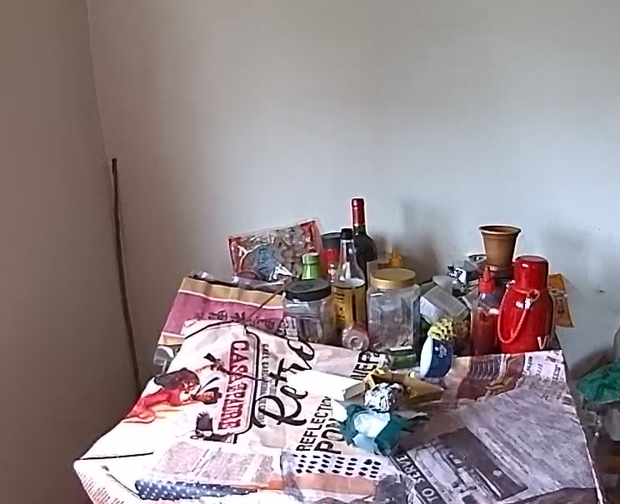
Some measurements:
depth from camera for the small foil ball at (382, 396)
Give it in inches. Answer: ~28.0 inches
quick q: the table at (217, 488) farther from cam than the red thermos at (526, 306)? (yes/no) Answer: No
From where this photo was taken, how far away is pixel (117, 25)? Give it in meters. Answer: ~1.322 meters
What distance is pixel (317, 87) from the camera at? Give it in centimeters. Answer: ~122.8 centimeters
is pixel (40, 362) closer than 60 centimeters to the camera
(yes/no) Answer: No
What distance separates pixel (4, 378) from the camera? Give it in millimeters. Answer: ~1022 millimeters
